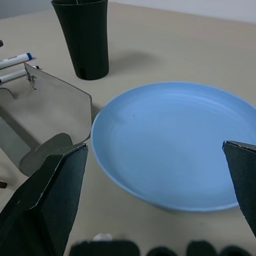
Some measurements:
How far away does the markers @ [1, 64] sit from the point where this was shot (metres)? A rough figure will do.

0.40

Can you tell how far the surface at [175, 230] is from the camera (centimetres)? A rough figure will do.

16

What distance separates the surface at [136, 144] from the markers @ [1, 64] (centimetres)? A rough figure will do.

34

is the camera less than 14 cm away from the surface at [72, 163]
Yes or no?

yes

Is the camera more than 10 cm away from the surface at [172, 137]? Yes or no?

yes

